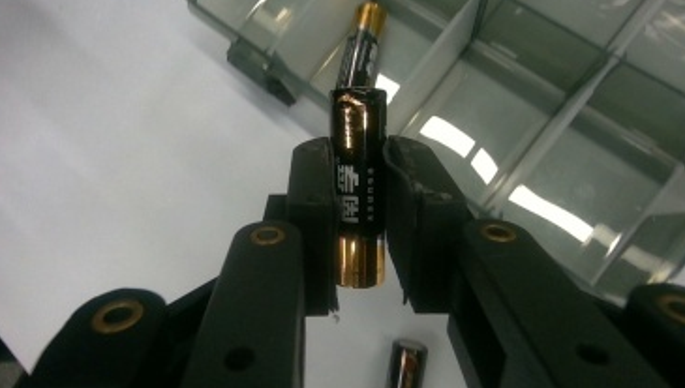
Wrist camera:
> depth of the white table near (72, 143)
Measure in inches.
8.0 inches
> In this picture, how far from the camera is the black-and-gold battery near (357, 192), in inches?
3.5 inches
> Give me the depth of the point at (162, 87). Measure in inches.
7.8 inches
